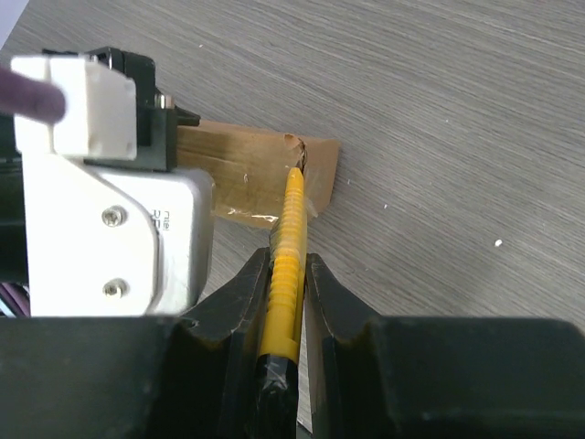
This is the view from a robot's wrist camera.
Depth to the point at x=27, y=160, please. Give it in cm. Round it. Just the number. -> 9
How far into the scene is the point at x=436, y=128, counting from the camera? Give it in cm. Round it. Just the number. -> 27
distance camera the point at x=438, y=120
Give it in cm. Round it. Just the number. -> 27
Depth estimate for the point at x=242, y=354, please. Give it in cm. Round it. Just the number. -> 6
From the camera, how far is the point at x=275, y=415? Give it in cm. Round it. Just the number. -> 8
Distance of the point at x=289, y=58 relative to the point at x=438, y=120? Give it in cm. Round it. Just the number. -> 14
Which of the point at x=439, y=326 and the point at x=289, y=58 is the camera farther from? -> point at x=289, y=58
